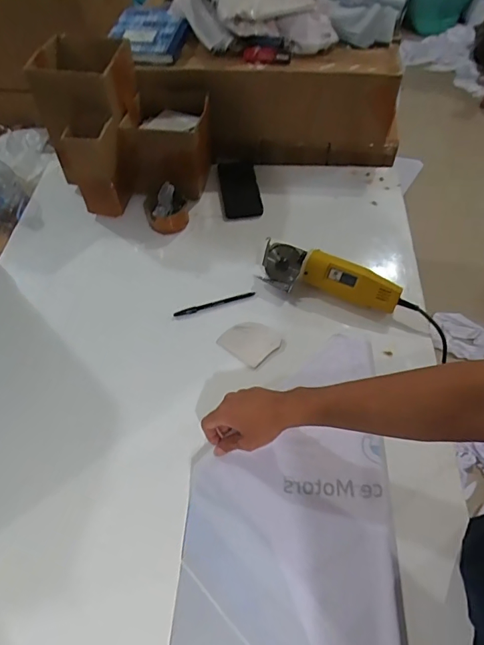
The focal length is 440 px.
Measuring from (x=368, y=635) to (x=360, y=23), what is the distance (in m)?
1.107

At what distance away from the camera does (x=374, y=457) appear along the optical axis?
607 mm

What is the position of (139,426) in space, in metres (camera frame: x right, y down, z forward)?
(-0.155, 0.157, 0.669)

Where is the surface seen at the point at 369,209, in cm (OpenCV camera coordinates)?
(26.4, -23.5, 91.7)

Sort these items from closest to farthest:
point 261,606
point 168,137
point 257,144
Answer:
point 261,606
point 168,137
point 257,144

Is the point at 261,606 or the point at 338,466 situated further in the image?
the point at 338,466

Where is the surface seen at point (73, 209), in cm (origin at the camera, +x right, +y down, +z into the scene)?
(-35.4, -23.8, 92.8)

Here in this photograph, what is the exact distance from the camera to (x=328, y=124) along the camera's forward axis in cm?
98.6

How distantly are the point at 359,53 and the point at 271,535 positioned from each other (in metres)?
0.933

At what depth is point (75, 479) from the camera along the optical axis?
642 mm

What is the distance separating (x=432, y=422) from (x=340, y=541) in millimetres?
206

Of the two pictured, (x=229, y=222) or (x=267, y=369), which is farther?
(x=229, y=222)

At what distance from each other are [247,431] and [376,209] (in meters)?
0.574

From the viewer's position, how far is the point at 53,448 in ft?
2.167

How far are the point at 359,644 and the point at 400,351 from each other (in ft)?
1.314

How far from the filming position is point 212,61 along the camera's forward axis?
93.3cm

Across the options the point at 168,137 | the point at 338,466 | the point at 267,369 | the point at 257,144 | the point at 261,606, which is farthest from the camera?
the point at 257,144

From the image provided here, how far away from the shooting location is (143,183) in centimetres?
93.4

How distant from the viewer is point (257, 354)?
711mm

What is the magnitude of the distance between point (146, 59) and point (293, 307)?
65.4cm

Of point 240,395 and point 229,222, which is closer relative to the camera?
point 240,395

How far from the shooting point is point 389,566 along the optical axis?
21.14 inches

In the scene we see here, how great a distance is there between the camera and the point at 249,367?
2.308 ft
